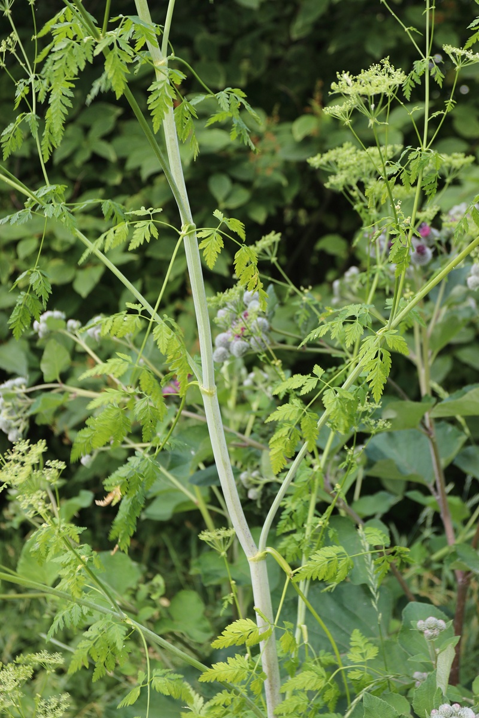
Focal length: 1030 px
Please identify which of the broad green leaf at column 418, row 638 and the finely divided leaf at column 241, row 634 is nearest the camera.
The finely divided leaf
Compared to 0.05 m, is the broad green leaf at column 418, row 638 wider? Reply YES or NO.
YES
